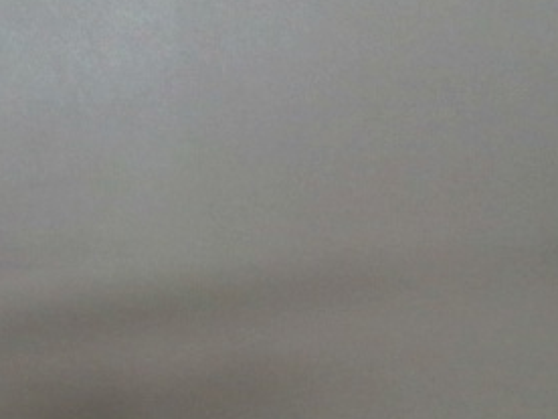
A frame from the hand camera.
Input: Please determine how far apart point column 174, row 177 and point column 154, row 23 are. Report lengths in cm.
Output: About 10.3 cm
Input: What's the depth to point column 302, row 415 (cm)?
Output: About 56.7 cm
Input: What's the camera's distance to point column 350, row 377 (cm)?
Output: About 57.1 cm
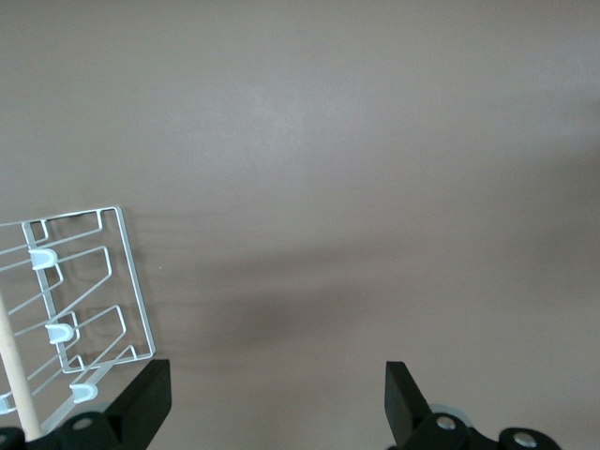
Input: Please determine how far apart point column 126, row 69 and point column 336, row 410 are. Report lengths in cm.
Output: About 58.5 cm
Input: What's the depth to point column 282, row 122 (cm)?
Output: About 50.3 cm
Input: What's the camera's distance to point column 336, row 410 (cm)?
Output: About 57.3 cm
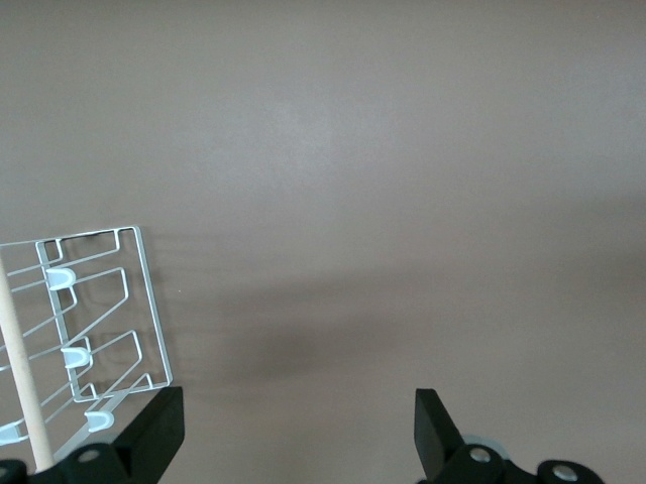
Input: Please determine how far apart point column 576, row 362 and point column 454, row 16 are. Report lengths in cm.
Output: About 52.1 cm
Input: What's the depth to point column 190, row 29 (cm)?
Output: About 49.3 cm
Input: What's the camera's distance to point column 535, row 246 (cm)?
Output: About 55.2 cm
